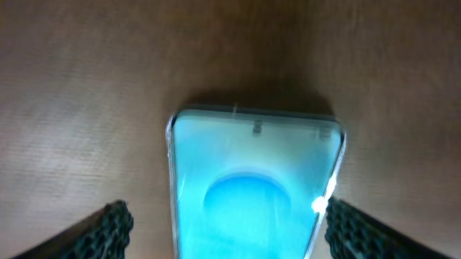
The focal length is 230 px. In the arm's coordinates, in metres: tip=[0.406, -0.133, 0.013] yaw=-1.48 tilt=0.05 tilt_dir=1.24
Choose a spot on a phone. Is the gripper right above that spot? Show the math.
Phone: at (255, 157)
Going straight down, the gripper lands at: (230, 193)
Gap right in the picture ≈ 0.010 m
Gap up in the picture ≈ 0.019 m
Picture right, in the arm's axes = (cos(yaw), sin(yaw)) = (cos(-1.48), sin(-1.48)) = (0.091, -0.996)
Picture up, in the arm's axes = (-sin(yaw), cos(yaw)) = (0.996, 0.091)
Move = gap right · picture right + gap up · picture up = 0.010 · (0.091, -0.996) + 0.019 · (0.996, 0.091) = (0.020, -0.008) m
Goal = tip + move = (0.406, -0.133) + (0.020, -0.008) = (0.426, -0.141) m
Distance to move = √(0.020² + (-0.008)²) = 0.022 m
Lined up (within 0.02 m)? 0.022 ≥ 0.02, so no
